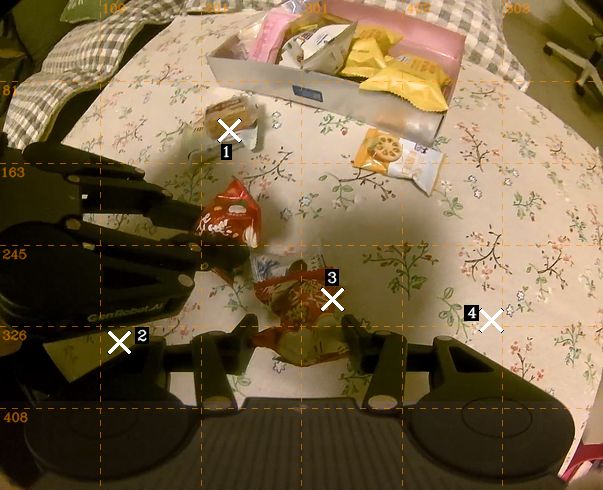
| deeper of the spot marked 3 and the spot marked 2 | the spot marked 2 |
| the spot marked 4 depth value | 178 millimeters |
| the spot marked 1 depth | 229 millimeters |
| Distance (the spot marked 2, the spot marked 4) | 311 millimeters |
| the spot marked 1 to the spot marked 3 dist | 183 millimeters |
